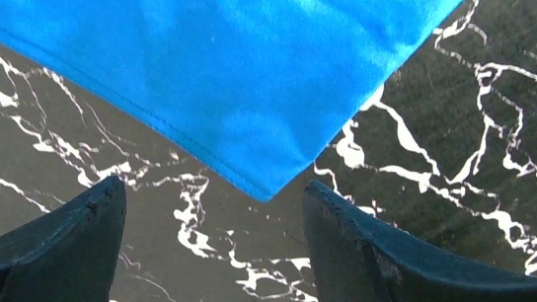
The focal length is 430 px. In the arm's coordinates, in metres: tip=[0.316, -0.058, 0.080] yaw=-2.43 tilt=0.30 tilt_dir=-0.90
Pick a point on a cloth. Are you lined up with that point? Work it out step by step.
Cloth: pixel (230, 8)
Where the gripper would land: (211, 98)
Gap right in the image ~ 0.008 m
Gap up in the image ~ 0.043 m
Image right, in the arm's axes = (cos(yaw), sin(yaw)) = (cos(-2.43), sin(-2.43)) = (-0.757, -0.653)
Image up, in the arm's axes = (-sin(yaw), cos(yaw)) = (0.653, -0.757)
Move = gap right * image right + gap up * image up = 0.008 * (-0.757, -0.653) + 0.043 * (0.653, -0.757) = (0.022, -0.038) m
New position = tip + move = (0.316, -0.058) + (0.022, -0.038) = (0.338, -0.096) m
Length of the move = sqrt(0.022**2 + (-0.038)**2) = 0.044 m
Lined up (within 0.02 m)? 0.044 >= 0.02, so no
